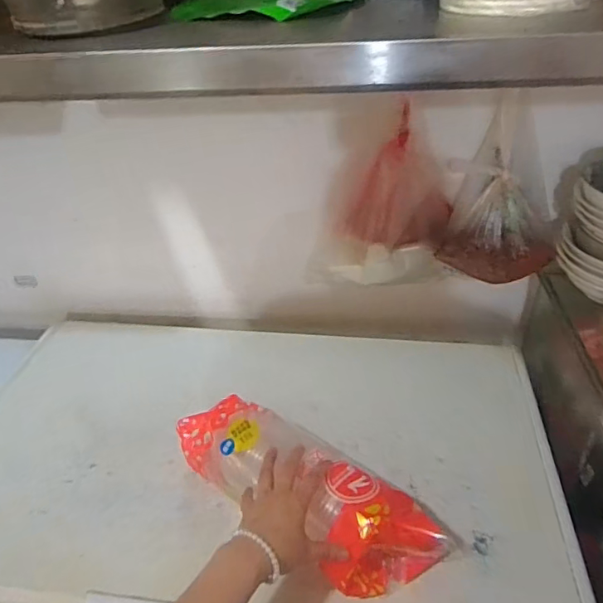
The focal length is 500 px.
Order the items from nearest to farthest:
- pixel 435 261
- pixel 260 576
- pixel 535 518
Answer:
pixel 260 576
pixel 535 518
pixel 435 261

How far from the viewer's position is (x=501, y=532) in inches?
25.00

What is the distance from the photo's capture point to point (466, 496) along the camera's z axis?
0.674 m

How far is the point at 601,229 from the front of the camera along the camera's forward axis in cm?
71.1

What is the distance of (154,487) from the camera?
2.347 ft

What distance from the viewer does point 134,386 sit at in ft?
2.709

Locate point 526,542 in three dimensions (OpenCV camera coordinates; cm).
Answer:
(27.4, 29.4, 62.3)

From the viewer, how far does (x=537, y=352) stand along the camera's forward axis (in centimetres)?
88.0

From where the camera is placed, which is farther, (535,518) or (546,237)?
(546,237)

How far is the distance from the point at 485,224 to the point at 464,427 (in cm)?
31.4

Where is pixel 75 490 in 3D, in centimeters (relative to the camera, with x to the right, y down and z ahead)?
(-30.9, 25.8, 70.2)

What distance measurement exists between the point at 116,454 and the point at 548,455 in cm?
62.2

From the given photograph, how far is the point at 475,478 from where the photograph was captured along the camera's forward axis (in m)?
0.692

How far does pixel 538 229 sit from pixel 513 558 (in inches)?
18.72

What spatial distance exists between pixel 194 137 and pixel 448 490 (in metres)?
0.681

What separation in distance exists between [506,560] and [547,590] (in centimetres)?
5.0

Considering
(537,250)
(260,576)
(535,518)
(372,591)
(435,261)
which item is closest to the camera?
(260,576)

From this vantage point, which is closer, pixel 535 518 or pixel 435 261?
pixel 535 518

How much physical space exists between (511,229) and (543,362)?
25.2cm

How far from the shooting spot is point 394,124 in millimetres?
747

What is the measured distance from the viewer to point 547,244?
0.810m

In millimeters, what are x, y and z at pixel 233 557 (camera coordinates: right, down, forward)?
(-60, 227, 456)

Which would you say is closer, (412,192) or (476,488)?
(476,488)
